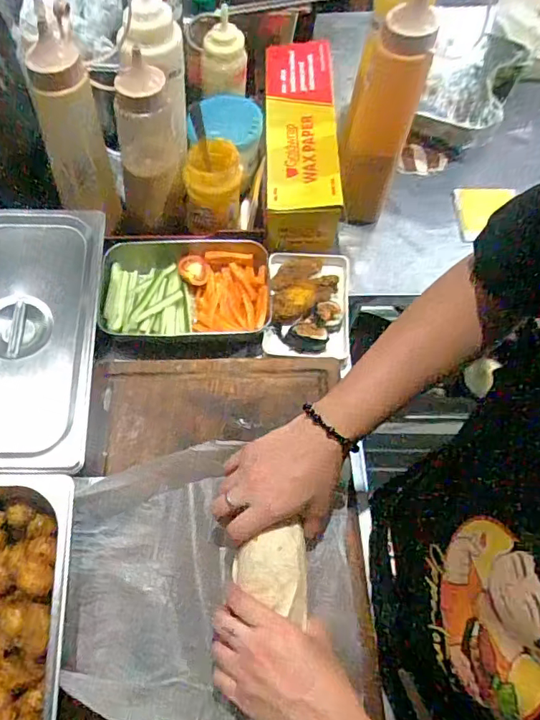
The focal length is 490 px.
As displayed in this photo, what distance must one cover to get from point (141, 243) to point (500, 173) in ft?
1.859

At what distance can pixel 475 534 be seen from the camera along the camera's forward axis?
0.340 metres

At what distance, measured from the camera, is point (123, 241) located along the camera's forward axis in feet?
2.180

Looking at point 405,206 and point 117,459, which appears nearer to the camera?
point 117,459

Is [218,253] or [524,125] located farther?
[524,125]

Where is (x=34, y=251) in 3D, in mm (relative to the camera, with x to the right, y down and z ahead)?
(-276, -127, 533)

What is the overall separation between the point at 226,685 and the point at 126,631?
4.72 inches

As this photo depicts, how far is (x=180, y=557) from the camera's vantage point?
0.480 m

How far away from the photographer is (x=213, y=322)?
2.181 feet

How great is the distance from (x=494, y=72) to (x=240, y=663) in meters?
0.905

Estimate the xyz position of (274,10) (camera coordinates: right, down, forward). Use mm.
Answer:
(-2, -530, 782)

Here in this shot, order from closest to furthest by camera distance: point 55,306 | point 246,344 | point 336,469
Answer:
point 336,469 → point 55,306 → point 246,344

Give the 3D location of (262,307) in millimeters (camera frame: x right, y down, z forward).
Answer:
(-16, -68, 654)

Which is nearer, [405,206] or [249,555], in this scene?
[249,555]

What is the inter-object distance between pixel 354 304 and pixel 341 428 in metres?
0.345

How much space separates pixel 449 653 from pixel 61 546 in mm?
315

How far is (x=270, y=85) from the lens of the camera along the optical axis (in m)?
0.788

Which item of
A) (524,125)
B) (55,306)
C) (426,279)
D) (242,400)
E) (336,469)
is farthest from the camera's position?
(524,125)

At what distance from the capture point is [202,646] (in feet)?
1.467

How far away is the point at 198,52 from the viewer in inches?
26.72

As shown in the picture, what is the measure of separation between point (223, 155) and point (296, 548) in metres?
0.499

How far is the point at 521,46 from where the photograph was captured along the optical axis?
2.839 ft

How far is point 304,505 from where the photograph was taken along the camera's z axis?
0.429 meters
